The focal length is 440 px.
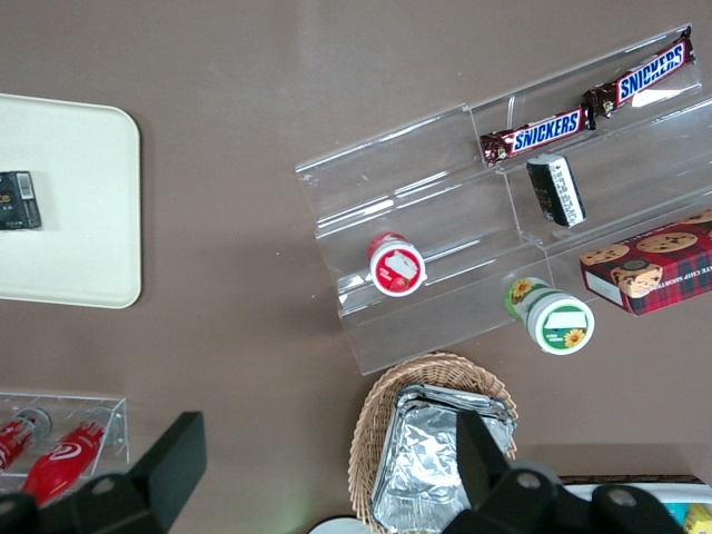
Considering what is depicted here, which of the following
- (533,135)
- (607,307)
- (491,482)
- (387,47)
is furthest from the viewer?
(607,307)

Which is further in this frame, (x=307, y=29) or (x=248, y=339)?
(x=248, y=339)

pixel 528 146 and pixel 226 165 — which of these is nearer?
pixel 528 146

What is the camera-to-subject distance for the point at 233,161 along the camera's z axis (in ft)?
1.807

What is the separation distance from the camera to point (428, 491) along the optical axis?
0.564 meters

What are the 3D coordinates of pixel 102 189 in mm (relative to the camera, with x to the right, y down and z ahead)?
(-327, -93, 559)

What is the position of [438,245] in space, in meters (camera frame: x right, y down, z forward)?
(0.100, -0.024, 0.582)

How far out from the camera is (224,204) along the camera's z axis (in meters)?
0.564

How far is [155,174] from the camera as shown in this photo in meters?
0.554

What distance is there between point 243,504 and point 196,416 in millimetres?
638

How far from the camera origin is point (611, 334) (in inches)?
24.41

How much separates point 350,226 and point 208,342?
25.5 centimetres

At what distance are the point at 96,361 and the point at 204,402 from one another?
15.7cm

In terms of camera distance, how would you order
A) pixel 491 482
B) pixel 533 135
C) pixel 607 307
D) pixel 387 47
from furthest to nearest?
pixel 607 307 → pixel 387 47 → pixel 533 135 → pixel 491 482

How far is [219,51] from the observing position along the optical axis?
1.698ft

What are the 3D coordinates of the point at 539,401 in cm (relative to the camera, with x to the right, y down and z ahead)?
(25.5, 19.9, 64.3)

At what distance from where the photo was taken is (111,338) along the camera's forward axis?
23.89 inches

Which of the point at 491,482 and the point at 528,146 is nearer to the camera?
the point at 491,482

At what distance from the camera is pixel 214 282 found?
1.932 feet

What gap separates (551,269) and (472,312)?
0.319ft

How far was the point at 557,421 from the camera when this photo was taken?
651mm

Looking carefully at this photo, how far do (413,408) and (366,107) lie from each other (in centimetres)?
37.7

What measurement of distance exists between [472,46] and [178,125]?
0.365m
